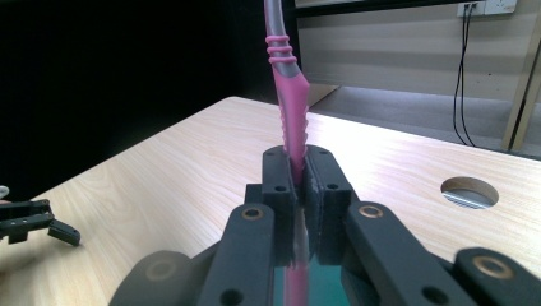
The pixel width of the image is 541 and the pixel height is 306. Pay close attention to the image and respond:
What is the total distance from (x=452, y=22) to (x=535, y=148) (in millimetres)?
657

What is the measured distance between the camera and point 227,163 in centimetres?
44.2

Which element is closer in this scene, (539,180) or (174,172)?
(539,180)

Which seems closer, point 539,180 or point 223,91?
point 539,180

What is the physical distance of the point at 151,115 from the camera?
36.61 inches

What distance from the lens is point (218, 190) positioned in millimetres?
389

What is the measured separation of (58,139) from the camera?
30.88 inches

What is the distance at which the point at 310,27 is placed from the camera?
1.554 metres

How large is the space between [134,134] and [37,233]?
55.1cm

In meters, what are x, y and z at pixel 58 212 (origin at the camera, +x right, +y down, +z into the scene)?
(-0.339, 0.095, 0.439)

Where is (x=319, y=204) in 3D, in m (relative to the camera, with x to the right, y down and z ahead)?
(0.014, 0.015, 0.078)

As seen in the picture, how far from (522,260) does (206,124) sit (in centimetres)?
52.5

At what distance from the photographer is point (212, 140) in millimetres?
523

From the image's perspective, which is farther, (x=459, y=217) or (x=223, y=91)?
(x=223, y=91)

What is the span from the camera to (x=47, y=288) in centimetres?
31.1

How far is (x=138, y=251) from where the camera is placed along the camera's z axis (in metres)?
0.326

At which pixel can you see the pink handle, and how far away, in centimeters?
[290,120], 9.5 centimeters

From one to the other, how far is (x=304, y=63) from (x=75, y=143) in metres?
1.306
